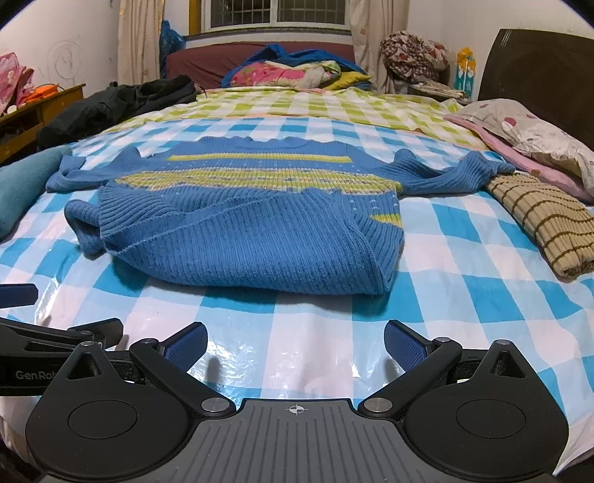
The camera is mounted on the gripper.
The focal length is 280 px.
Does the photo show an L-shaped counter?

no

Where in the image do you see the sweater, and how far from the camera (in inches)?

(252, 230), 9 in

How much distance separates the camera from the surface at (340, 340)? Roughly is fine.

7 in

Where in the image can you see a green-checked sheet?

(316, 104)

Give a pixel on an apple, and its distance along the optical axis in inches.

no apple visible

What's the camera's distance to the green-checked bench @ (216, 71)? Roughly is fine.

no green-checked bench in this image

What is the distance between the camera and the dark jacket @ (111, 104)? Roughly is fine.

27 in

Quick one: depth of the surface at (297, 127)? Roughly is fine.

22 in

